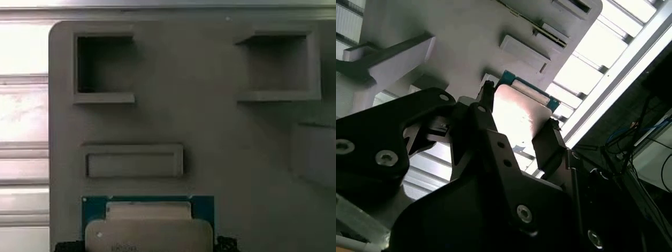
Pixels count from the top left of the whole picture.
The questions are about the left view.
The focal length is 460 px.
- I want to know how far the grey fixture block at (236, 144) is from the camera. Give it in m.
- In this image, the depth of the grey fixture block at (236, 144) is roughly 0.273 meters.
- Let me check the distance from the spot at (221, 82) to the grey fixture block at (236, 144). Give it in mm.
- A string stretched from the spot at (221, 82) to the grey fixture block at (236, 144) would measure 37 millimeters.
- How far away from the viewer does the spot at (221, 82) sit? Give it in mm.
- Relative to the camera, the spot at (221, 82) sits at a depth of 270 millimeters.
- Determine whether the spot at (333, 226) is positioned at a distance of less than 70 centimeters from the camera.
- Yes
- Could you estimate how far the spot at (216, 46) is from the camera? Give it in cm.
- From where the picture was taken, the spot at (216, 46) is about 26.8 centimeters away.
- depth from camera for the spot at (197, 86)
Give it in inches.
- The spot at (197, 86) has a depth from the camera of 10.6 inches.
